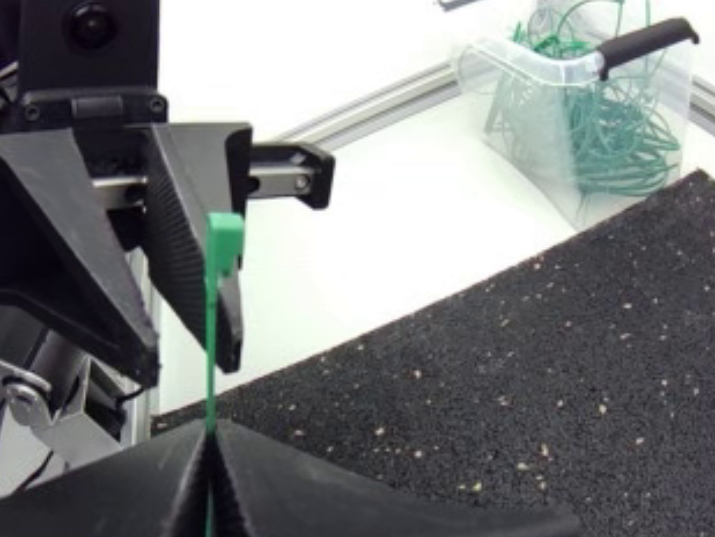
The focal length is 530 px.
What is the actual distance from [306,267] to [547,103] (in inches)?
11.64

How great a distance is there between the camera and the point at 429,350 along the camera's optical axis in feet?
1.336

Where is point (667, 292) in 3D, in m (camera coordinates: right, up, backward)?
(0.252, -0.015, -0.368)

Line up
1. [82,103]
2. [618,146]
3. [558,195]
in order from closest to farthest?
[82,103] → [618,146] → [558,195]

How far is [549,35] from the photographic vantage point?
1.587 ft

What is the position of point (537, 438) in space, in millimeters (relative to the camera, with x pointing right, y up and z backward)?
(125, -108, -325)

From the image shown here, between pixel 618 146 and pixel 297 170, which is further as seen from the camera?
pixel 618 146

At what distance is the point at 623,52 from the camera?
32.3cm

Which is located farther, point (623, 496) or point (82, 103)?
point (623, 496)

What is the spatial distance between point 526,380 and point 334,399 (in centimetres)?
14.8

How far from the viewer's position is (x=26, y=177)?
10.1 cm

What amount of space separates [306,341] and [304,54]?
40.9cm

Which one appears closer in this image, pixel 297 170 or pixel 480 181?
pixel 297 170

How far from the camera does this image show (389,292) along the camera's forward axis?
1.587 ft

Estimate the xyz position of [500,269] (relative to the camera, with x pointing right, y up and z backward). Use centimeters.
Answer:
(12.9, 0.0, -46.0)

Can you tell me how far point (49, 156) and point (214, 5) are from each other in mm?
592

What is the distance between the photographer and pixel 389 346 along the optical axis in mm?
423

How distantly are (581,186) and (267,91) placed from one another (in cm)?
44.3

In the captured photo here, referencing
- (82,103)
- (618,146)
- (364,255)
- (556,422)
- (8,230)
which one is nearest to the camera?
(8,230)

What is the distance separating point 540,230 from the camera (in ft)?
1.576

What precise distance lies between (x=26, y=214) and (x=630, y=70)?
44.0cm

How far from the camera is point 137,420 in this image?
0.415m

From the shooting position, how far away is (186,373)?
48.2cm
